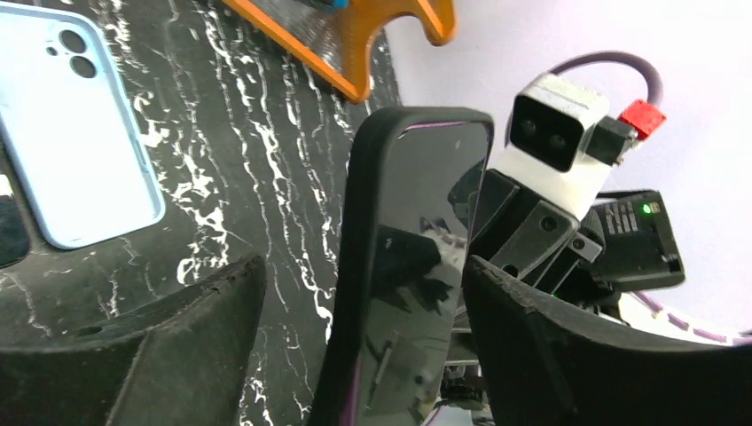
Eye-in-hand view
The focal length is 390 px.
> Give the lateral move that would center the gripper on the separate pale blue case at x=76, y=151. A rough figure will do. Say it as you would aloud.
nineteen centimetres left
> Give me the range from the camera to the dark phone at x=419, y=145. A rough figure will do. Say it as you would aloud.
eleven centimetres
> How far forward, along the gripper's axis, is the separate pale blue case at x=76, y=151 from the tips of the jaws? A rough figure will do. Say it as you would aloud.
eleven centimetres
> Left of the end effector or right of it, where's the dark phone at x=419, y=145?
right
